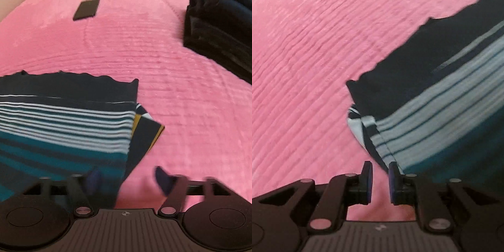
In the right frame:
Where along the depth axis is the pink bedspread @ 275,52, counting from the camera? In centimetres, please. 34.4 centimetres
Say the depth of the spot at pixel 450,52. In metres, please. 0.232 metres
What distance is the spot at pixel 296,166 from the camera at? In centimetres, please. 28.0 centimetres
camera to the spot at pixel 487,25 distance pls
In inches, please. 8.8 inches
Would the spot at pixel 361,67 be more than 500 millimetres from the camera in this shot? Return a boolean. false
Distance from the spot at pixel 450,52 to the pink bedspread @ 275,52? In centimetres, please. 32.0 centimetres
